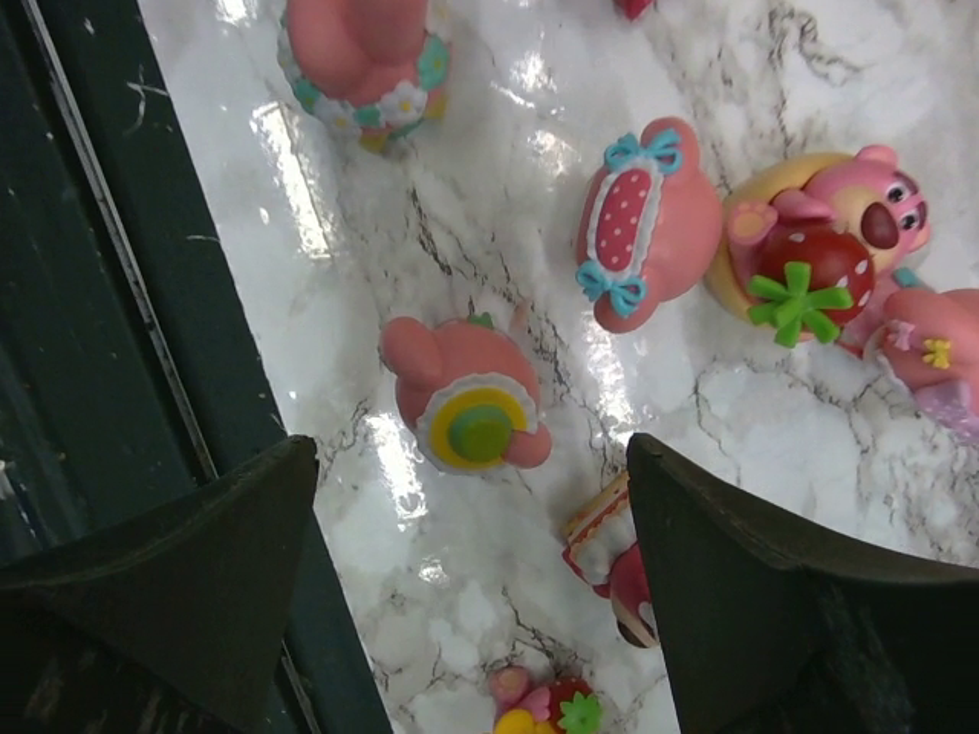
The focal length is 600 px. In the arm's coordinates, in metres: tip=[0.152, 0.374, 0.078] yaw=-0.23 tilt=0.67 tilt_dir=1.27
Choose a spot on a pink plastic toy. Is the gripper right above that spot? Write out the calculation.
Pink plastic toy: pixel (650, 222)
Where the gripper would land: (468, 438)
Gap right in the image ≈ 0.046 m
Gap up in the image ≈ 0.055 m
Image right, in the arm's axes = (cos(yaw), sin(yaw)) = (cos(-0.23), sin(-0.23)) = (0.974, -0.228)
Image up, in the arm's axes = (-sin(yaw), cos(yaw)) = (0.228, 0.974)
Move = gap right × image right + gap up × image up = 0.046 × (0.974, -0.228) + 0.055 × (0.228, 0.974) = (0.057, 0.043) m
Target = tip + move = (0.152, 0.374) + (0.057, 0.043) = (0.209, 0.417) m
Distance to move = √(0.057² + 0.043²) = 0.071 m
Lined up (within 0.02 m)? 0.071 ≥ 0.02, so no
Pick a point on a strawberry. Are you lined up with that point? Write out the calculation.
Strawberry: pixel (814, 279)
Where the gripper would land: (468, 438)
Gap right in the image ≈ 0.091 m
Gap up in the image ≈ 0.041 m
Image right, in the arm's axes = (cos(yaw), sin(yaw)) = (cos(-0.23), sin(-0.23)) = (0.974, -0.228)
Image up, in the arm's axes = (-sin(yaw), cos(yaw)) = (0.228, 0.974)
Move = gap right × image right + gap up × image up = 0.091 × (0.974, -0.228) + 0.041 × (0.228, 0.974) = (0.098, 0.019) m
Target = tip + move = (0.152, 0.374) + (0.098, 0.019) = (0.250, 0.393) m
Distance to move = √(0.098² + 0.019²) = 0.100 m
Lined up (within 0.02 m)? 0.100 ≥ 0.02, so no
